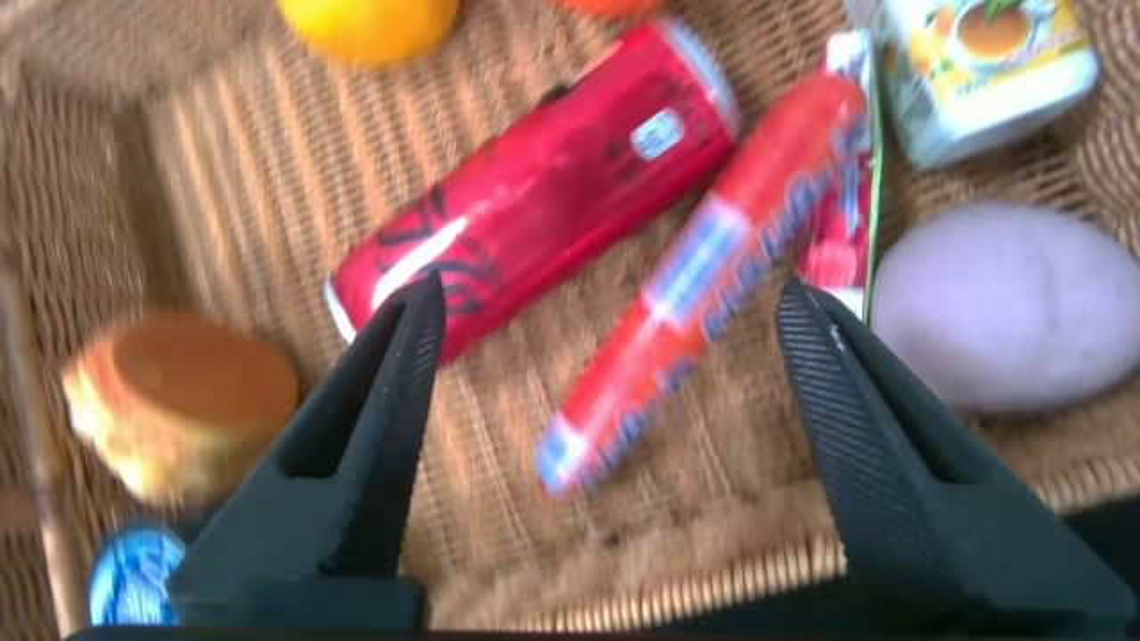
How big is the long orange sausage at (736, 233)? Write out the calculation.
Actual span ≈ 16.9 cm
Edges: (547, 490), (849, 82)
Apparent span = sqrt((849 - 547)^2 + (490 - 82)^2) = 508 px
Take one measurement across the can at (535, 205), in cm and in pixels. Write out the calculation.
Actual span ≈ 5.3 cm
Edges: (486, 143), (582, 265)
Apparent span = sqrt((582 - 486)^2 + (265 - 143)^2) = 155 px
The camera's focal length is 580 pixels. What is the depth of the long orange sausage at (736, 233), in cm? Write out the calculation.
Distance = focal length * actual span / apparent span = 580 * 16.9 / 508 = 19.3 cm
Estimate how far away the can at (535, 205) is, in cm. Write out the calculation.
Distance = focal length * actual span / apparent span = 580 * 5.3 / 155 = 19.8 cm
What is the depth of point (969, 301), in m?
0.166
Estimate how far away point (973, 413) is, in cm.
18.1
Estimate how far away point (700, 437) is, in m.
0.225
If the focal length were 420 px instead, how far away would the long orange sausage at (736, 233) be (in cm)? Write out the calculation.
Distance = focal length * actual span / apparent span = 420 * 16.9 / 508 = 14.0 cm
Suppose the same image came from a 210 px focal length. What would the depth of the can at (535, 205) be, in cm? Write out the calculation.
Distance = focal length * actual span / apparent span = 210 * 5.3 / 155 = 7.2 cm
